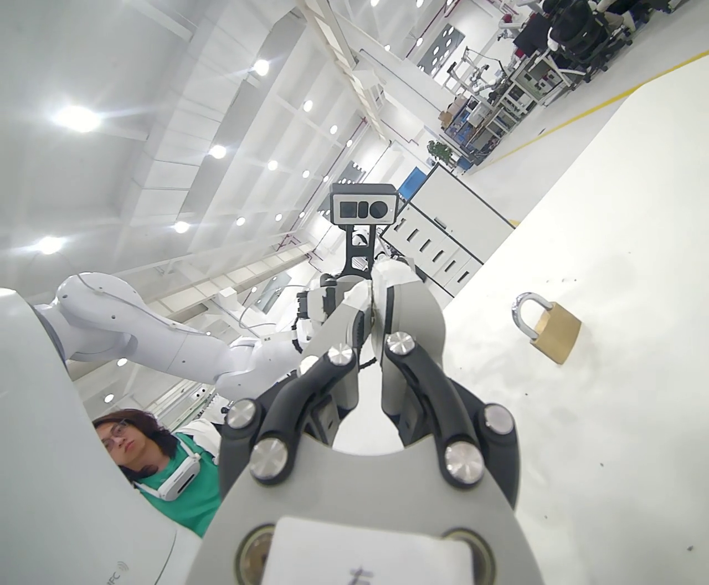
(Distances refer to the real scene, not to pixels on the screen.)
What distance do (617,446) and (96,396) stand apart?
6437 mm

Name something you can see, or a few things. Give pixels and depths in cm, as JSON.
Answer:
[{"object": "brass padlock", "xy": [549, 327], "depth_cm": 22.5}]

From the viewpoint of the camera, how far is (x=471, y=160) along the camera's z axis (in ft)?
19.096

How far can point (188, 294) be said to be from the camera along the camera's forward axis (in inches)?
192.72

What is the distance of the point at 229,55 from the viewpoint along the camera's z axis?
296.4 cm

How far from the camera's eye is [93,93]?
216.1 centimetres

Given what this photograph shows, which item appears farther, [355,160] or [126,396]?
[355,160]

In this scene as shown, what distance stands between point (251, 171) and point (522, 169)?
424.7 cm

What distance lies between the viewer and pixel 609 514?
121mm

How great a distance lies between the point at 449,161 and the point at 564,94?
91.26 inches

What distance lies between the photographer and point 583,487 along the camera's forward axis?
0.467 ft

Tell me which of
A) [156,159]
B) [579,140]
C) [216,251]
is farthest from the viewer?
[216,251]

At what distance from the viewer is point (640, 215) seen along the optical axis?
0.240 metres

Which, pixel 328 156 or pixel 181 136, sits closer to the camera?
pixel 181 136

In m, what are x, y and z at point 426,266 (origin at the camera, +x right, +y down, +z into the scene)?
(0.688, -0.134, 2.591)

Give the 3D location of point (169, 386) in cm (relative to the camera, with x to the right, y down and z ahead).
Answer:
(-374.7, 215.0, 503.4)

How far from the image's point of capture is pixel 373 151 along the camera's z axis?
6.082 m

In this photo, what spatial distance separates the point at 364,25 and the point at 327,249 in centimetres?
421.1
